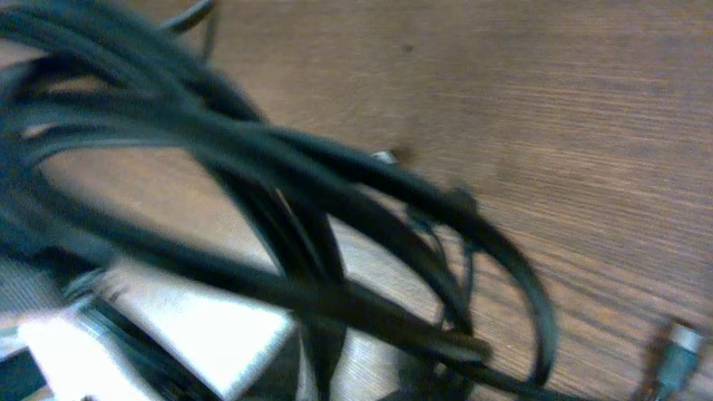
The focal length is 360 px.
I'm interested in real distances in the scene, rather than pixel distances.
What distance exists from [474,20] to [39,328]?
76.4cm

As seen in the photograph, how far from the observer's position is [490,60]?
0.642 feet

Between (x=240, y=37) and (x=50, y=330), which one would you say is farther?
(x=50, y=330)

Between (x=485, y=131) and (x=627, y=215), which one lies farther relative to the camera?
(x=485, y=131)

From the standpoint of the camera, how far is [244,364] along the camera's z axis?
0.292 meters

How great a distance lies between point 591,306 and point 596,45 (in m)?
0.121

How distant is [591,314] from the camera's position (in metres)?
0.161

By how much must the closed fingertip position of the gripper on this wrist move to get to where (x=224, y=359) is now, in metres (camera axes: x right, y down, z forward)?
(-0.110, 0.102, 0.213)

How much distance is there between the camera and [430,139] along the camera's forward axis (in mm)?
213

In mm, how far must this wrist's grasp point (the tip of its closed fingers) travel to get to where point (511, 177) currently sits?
130

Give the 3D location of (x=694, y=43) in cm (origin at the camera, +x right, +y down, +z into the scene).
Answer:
(14.0, -6.4, 14.8)

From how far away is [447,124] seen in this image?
0.680 feet

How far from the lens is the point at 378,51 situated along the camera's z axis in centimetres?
23.9

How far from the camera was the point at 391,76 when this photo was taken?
0.232 meters

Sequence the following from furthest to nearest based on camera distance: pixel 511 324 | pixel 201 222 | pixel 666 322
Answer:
pixel 201 222 → pixel 511 324 → pixel 666 322

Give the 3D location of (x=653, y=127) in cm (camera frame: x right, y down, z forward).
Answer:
(12.8, -3.1, 15.3)

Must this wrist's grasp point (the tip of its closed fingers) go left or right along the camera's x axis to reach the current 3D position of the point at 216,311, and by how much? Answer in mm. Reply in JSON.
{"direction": "left", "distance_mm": 121}

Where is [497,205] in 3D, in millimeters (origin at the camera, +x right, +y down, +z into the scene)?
(75, 3, 188)

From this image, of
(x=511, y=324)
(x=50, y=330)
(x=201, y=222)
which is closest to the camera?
(x=511, y=324)

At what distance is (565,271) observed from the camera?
168mm

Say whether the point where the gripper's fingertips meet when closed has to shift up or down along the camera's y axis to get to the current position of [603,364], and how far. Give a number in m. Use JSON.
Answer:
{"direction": "down", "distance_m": 0.038}

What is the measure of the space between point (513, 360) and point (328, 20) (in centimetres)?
25.1

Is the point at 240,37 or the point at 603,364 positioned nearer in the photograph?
the point at 603,364

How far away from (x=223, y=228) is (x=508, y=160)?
24.2 centimetres

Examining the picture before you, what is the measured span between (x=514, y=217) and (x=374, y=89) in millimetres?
120

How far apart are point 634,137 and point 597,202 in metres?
0.031

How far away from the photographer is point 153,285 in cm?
38.5
